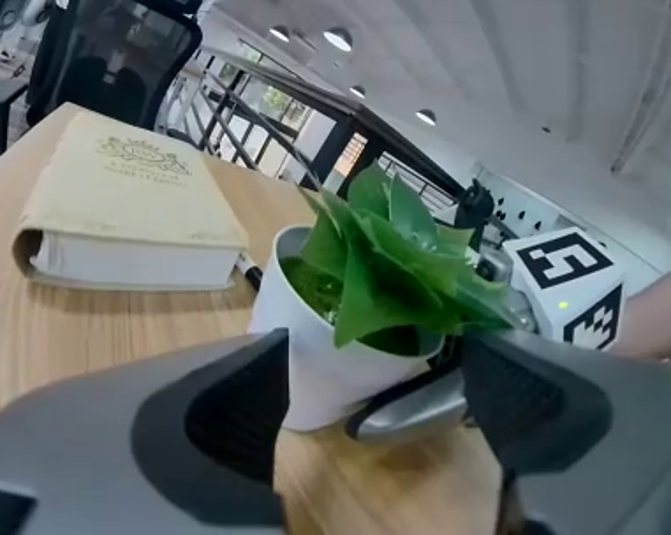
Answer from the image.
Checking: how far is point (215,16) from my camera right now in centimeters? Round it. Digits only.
430
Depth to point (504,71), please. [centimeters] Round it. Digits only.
335
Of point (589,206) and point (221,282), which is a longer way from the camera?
point (589,206)
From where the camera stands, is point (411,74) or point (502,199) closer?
point (411,74)
